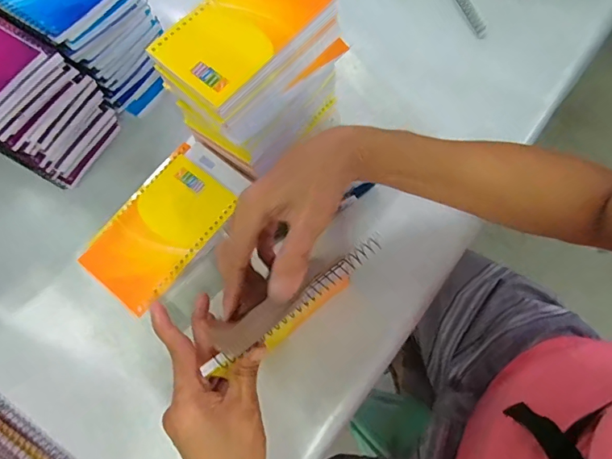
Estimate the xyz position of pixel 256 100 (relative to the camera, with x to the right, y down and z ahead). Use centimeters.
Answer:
(-3.8, -10.1, 35.0)

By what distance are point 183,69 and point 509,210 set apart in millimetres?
274

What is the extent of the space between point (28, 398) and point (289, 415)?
0.22 metres

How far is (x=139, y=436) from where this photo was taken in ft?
1.28

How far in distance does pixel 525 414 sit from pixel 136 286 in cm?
35.0

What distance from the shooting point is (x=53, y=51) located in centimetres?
39.4

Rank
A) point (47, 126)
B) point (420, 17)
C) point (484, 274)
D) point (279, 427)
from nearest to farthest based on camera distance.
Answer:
point (279, 427), point (47, 126), point (420, 17), point (484, 274)

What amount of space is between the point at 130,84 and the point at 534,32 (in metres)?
0.45

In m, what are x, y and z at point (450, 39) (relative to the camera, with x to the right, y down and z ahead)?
(0.161, -0.211, 0.486)

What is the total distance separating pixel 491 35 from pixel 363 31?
5.70 inches

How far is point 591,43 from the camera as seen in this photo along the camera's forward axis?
48.3cm

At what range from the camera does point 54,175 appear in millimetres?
455

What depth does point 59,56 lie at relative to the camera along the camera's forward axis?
1.303 feet

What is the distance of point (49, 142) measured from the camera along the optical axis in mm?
431

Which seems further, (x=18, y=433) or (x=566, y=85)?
(x=566, y=85)

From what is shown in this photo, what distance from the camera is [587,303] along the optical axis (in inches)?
21.33

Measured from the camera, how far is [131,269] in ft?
1.30

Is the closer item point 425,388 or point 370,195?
point 370,195

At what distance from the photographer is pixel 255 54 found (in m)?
0.34

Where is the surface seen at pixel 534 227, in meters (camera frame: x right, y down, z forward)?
(0.188, -0.002, 0.364)

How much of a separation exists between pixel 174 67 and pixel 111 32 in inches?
5.83

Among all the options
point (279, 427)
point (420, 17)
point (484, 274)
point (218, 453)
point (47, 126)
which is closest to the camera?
point (218, 453)
